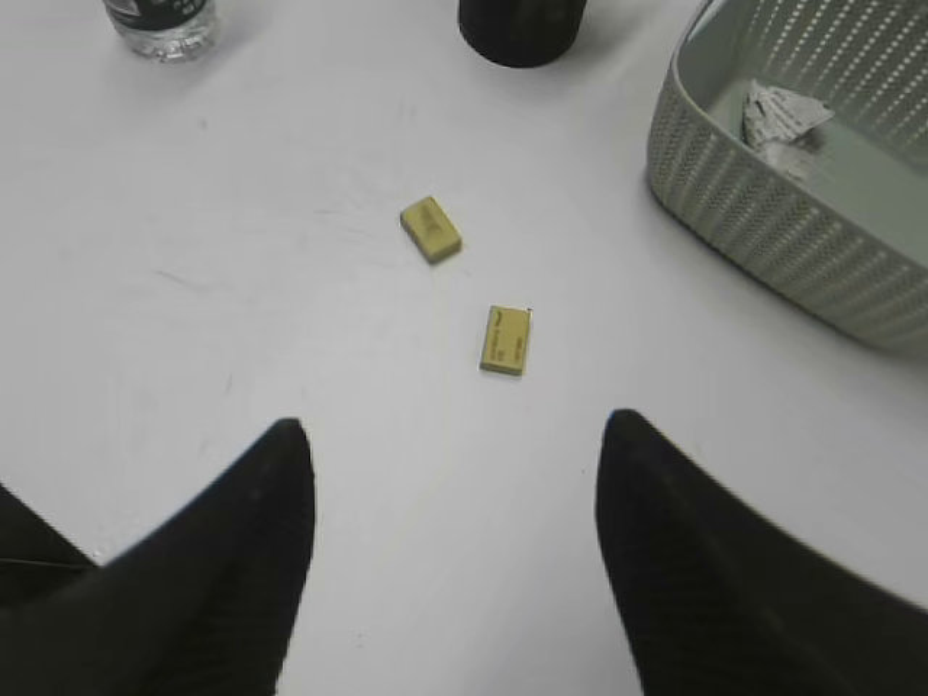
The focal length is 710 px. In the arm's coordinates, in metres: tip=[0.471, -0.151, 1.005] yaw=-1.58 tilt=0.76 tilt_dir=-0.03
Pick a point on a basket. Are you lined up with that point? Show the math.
Basket: at (838, 242)
Spot straight below the gripper: (444, 534)
Gap right in the image ≈ 0.174 m
Gap up in the image ≈ 0.118 m
Image right, in the arm's axes = (cos(yaw), sin(yaw)) = (cos(-1.58), sin(-1.58)) = (-0.009, -1.000)
Image up, in the arm's axes = (-sin(yaw), cos(yaw)) = (1.000, -0.009)
Move = gap right * image right + gap up * image up = 0.174 * (-0.009, -1.000) + 0.118 * (1.000, -0.009) = (0.116, -0.175) m
New position = tip + move = (0.471, -0.151) + (0.116, -0.175) = (0.587, -0.326) m
Length of the move = sqrt(0.116^2 + (-0.175)^2) = 0.210 m
Lined up (within 0.02 m)? 0.210 >= 0.02, so no
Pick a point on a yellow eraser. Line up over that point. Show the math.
Yellow eraser: at (427, 224)
Spot straight below the gripper: (444, 534)
Gap right in the image ≈ -0.007 m
Gap up in the image ≈ 0.157 m
Image right, in the arm's axes = (cos(yaw), sin(yaw)) = (cos(-1.58), sin(-1.58)) = (-0.009, -1.000)
Image up, in the arm's axes = (-sin(yaw), cos(yaw)) = (1.000, -0.009)
Move = gap right * image right + gap up * image up = -0.007 * (-0.009, -1.000) + 0.157 * (1.000, -0.009) = (0.157, 0.006) m
New position = tip + move = (0.471, -0.151) + (0.157, 0.006) = (0.628, -0.145) m
Length of the move = sqrt(0.157^2 + 0.006^2) = 0.157 m
Lined up already (within 0.02 m)? 0.157 >= 0.02, so no
